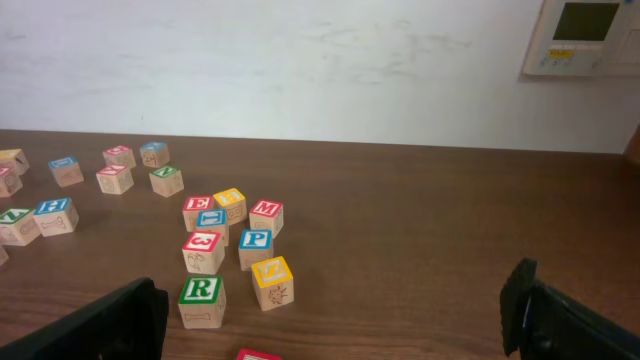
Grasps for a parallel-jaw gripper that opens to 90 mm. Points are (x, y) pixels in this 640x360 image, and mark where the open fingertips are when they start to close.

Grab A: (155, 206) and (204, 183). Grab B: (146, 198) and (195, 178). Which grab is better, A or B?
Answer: B

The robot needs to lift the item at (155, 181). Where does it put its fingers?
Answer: [[152, 192], [184, 180]]

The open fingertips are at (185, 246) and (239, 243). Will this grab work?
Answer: Yes

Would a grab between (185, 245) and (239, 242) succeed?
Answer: Yes

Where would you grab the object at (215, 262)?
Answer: [[177, 244], [245, 225]]

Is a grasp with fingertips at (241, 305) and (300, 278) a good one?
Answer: Yes

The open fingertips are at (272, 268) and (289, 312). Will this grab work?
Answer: Yes

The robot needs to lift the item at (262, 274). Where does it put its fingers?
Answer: [[244, 300], [299, 282]]

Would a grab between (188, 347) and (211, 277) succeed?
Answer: Yes

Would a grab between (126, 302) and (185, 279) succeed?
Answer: No

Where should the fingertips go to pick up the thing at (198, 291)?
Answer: [[174, 308], [236, 309]]

